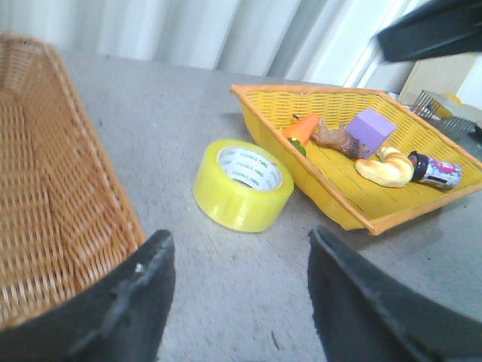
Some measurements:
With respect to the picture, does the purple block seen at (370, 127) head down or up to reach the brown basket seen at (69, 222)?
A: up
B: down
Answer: B
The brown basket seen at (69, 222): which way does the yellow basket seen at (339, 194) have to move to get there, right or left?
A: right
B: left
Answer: B
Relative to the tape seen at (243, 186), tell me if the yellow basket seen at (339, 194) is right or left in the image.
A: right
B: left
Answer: A
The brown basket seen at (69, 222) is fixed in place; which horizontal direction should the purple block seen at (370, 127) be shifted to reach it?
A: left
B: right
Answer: A
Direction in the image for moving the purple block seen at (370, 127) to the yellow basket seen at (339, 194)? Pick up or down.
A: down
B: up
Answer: A
